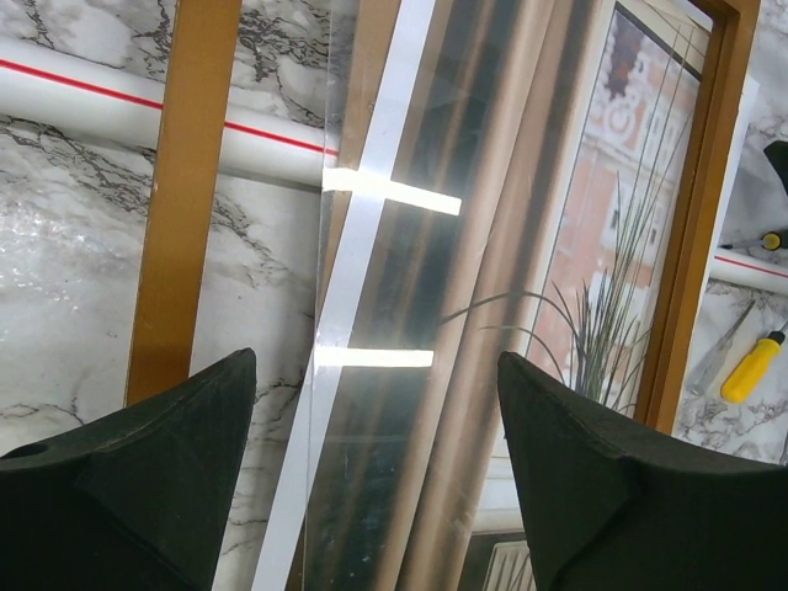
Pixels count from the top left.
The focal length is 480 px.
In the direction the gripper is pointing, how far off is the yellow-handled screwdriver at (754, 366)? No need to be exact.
156mm
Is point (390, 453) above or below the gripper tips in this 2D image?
Below
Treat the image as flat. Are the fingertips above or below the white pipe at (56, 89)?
Below
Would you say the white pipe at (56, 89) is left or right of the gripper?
Left
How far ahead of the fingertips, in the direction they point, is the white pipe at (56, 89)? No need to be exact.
78mm
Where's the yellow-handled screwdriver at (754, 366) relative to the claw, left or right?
Right
